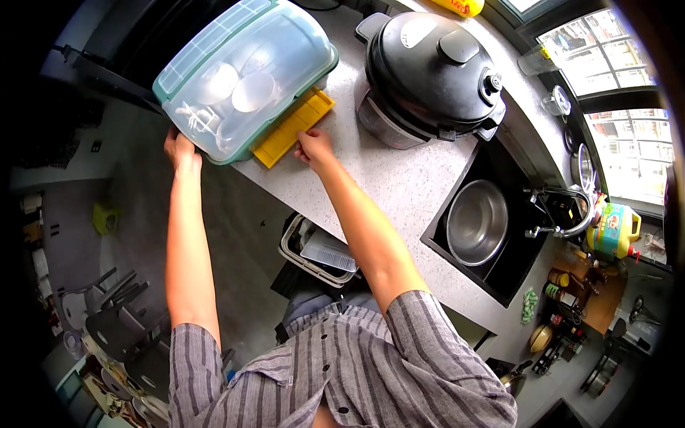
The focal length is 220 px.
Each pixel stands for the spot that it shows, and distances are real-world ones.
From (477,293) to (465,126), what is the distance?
609mm

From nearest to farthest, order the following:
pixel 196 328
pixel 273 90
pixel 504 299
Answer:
1. pixel 196 328
2. pixel 273 90
3. pixel 504 299

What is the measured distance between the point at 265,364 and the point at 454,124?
1.568ft

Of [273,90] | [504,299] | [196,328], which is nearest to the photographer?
[196,328]

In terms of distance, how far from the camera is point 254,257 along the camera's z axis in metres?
1.277

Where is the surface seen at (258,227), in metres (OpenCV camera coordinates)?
(-0.539, 0.065, 1.296)

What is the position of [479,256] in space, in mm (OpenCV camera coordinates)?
(549, 161, 766)

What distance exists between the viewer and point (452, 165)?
0.577 metres

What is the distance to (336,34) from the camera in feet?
1.560

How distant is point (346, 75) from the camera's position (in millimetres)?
517

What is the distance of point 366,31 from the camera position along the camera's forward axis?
302 millimetres

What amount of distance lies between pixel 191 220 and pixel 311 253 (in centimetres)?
37.4

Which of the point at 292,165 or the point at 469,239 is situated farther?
the point at 469,239

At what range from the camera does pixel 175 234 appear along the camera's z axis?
277mm

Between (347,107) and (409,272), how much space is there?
0.444 m

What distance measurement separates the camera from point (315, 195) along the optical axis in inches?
21.96

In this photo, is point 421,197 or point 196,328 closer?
point 196,328

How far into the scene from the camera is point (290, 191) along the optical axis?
0.546 meters

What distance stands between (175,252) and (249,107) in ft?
1.079

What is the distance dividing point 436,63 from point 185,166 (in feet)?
1.519

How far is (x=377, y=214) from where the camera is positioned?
355 millimetres

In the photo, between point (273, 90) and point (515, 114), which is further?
point (515, 114)

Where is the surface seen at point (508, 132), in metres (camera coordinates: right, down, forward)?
(0.543, -0.278, 0.539)
